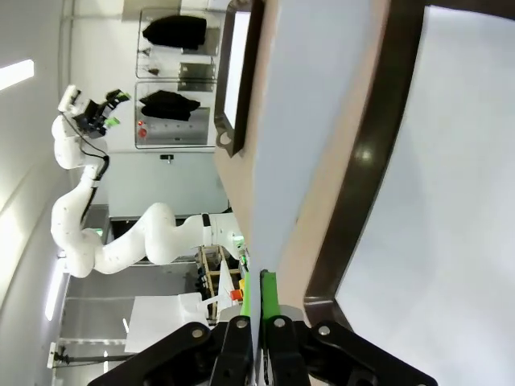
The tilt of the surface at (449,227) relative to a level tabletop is 1 degree.
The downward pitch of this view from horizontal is 19 degrees.
